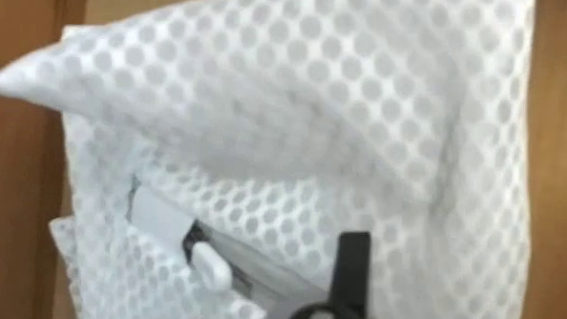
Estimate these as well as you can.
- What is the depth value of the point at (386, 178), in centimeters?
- 17.5 cm
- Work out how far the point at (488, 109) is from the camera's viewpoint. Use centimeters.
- 15.9 cm
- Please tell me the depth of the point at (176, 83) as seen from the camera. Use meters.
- 0.196 m
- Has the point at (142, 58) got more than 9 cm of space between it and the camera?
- yes
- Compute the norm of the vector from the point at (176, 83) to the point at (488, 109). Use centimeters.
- 8.4 cm
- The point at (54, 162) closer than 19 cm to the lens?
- no
